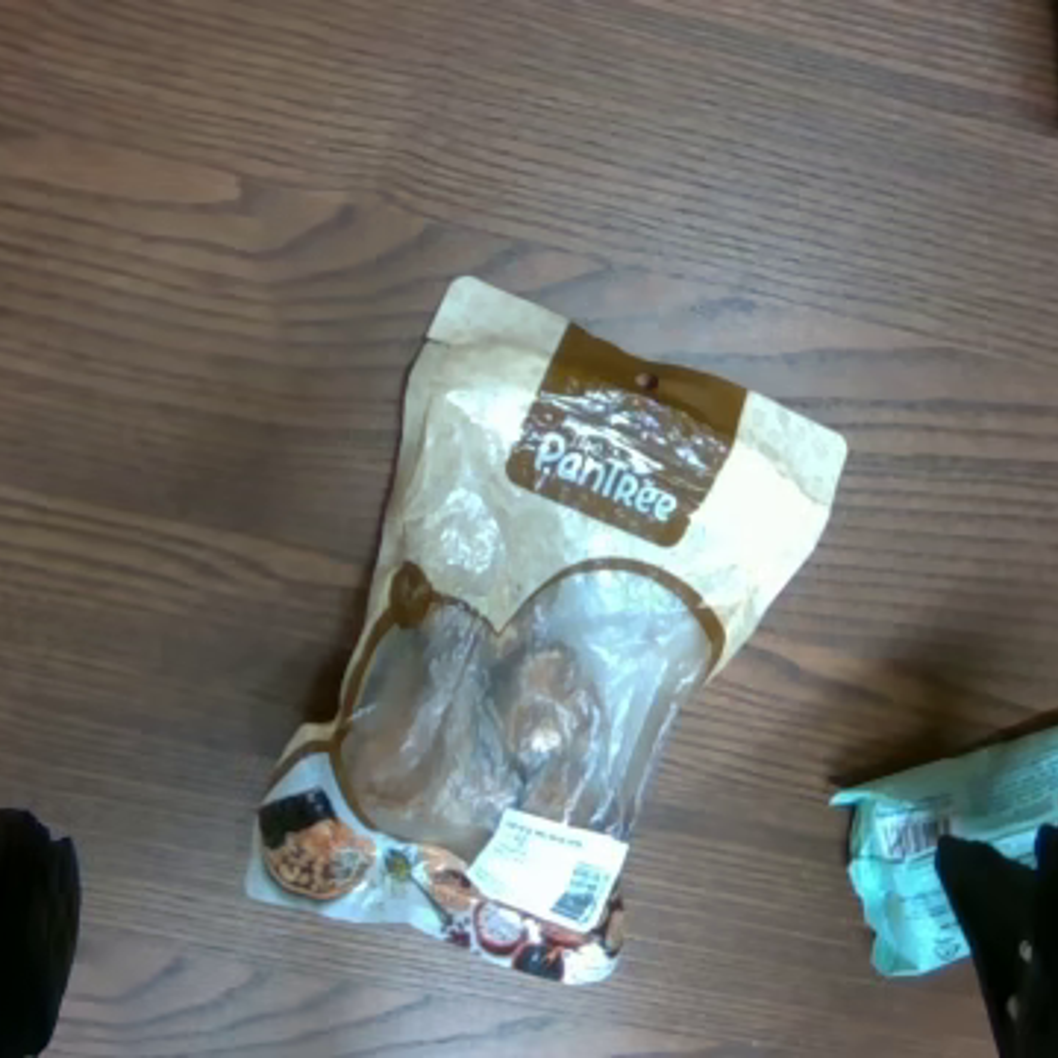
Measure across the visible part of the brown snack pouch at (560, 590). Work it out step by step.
Actual size: about 21.4 cm
Endpoints: (424, 928), (652, 364)
Apparent size = sqrt((652 - 424)^2 + (928 - 364)^2) = 608 px
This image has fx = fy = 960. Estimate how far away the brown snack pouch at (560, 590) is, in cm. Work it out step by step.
Distance from the camera = focal length * actual size / apparent size = 960 * 21.4 / 608 = 33.8 cm
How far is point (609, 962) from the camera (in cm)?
35.2
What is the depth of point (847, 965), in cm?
37.9
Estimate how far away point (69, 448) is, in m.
0.336
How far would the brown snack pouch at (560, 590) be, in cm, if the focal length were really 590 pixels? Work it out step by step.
Distance from the camera = focal length * actual size / apparent size = 590 * 21.4 / 608 = 20.8 cm
